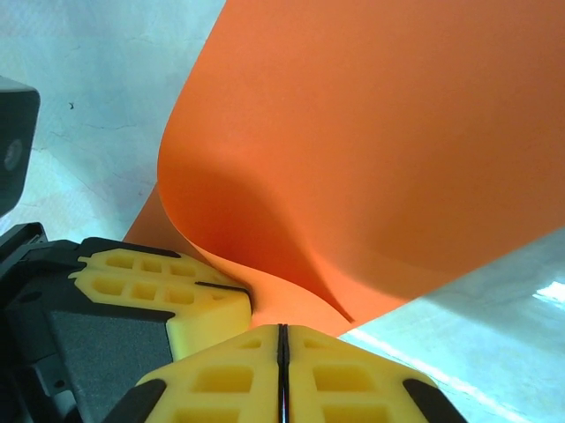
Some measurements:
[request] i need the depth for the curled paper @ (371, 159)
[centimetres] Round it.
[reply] Approximately 9 centimetres.
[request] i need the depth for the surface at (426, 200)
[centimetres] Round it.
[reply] Approximately 9 centimetres.
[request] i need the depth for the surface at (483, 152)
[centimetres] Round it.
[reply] Approximately 8 centimetres.
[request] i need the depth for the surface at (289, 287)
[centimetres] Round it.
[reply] Approximately 13 centimetres.
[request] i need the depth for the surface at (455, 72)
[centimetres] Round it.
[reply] Approximately 7 centimetres.
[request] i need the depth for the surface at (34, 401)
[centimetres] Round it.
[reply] Approximately 11 centimetres.
